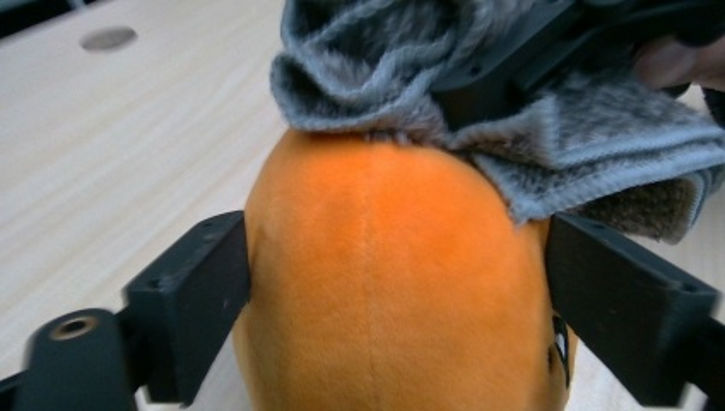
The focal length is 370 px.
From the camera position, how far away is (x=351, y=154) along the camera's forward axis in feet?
0.279

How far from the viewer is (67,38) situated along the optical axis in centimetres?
36.2

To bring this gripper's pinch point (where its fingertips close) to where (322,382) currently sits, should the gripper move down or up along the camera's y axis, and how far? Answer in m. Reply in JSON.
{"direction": "down", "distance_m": 0.029}

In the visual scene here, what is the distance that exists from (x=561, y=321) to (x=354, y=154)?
0.215 ft

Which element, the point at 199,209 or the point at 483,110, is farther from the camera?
the point at 199,209

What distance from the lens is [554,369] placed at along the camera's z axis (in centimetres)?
8.6

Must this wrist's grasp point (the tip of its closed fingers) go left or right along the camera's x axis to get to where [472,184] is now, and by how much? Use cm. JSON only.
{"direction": "right", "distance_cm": 2.0}

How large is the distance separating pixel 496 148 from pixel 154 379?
3.82 inches

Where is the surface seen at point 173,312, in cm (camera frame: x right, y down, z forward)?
(-3.1, 1.7, 6.0)

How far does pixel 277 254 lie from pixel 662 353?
0.076 meters

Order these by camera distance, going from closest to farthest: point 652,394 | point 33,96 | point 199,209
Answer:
point 652,394 < point 199,209 < point 33,96

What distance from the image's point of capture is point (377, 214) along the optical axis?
0.256ft

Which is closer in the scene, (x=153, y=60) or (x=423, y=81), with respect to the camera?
(x=423, y=81)

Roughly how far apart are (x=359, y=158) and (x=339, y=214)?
15 mm

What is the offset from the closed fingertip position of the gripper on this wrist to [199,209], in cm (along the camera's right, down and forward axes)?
(-10.6, -0.5, 10.5)

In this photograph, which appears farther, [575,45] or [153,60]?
[153,60]

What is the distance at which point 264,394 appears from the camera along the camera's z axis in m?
0.085

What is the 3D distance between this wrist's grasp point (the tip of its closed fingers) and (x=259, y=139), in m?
0.175

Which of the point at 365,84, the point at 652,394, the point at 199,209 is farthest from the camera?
the point at 199,209

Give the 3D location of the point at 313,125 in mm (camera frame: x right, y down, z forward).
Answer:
(-11, -19, 87)

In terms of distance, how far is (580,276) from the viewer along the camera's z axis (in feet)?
0.268

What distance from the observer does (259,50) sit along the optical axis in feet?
1.114

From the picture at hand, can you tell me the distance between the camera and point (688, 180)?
4.26 inches

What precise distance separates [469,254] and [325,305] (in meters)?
0.032

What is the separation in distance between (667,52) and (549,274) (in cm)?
7.5

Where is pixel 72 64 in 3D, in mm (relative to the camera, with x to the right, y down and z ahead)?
(-260, -127, 329)

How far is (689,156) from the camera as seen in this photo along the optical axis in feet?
0.329
